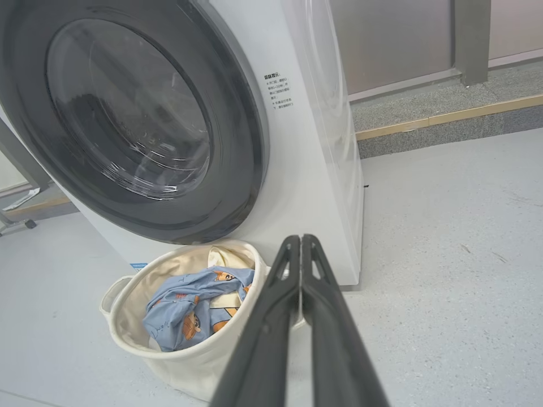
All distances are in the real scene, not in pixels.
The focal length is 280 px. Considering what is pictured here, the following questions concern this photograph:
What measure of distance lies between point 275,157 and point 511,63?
1.222 m

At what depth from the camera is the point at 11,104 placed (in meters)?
0.509

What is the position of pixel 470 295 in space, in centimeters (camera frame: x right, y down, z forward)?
(41.2, 19.2, 53.0)

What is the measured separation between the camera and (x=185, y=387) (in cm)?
49.5

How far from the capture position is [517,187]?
71.1 cm

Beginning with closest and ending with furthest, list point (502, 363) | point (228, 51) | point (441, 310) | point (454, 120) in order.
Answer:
point (228, 51) → point (502, 363) → point (441, 310) → point (454, 120)

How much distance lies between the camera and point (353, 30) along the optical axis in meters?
1.125

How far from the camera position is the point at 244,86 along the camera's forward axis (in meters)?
0.364

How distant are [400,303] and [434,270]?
4.79 inches

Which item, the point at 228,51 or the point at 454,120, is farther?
the point at 454,120

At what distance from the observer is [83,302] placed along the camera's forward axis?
1.017m

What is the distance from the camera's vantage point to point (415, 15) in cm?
104.4

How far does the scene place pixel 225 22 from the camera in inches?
14.08

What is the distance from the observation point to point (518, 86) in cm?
91.2

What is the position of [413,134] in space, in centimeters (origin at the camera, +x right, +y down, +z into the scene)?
(54.4, -26.7, 101.4)

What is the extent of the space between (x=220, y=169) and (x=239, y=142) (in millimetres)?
72

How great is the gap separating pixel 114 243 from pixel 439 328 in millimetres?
787

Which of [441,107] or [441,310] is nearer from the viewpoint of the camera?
[441,310]

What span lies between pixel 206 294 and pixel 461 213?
68.5cm

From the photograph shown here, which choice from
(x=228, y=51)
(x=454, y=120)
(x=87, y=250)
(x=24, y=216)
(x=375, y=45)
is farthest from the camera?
(x=24, y=216)

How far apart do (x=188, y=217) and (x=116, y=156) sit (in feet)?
0.684

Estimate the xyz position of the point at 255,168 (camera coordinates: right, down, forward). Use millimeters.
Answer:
(-25, -53, 431)

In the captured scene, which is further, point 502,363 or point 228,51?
point 502,363
